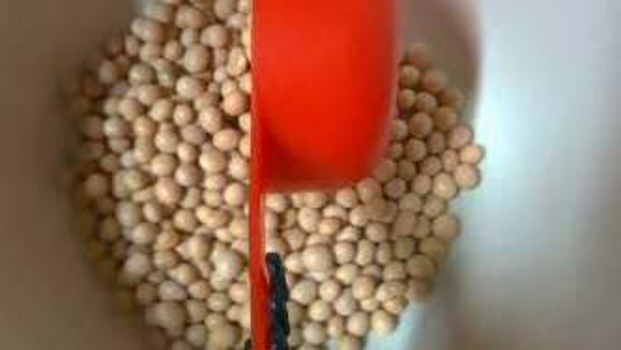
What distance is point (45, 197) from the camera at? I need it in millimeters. 160 mm
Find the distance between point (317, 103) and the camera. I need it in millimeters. 118 mm
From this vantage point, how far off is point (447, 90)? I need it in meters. 0.178 m
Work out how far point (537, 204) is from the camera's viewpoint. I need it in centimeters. 15.8 cm
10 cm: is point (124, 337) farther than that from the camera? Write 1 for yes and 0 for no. 1
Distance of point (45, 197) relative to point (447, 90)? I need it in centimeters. 11.6 cm
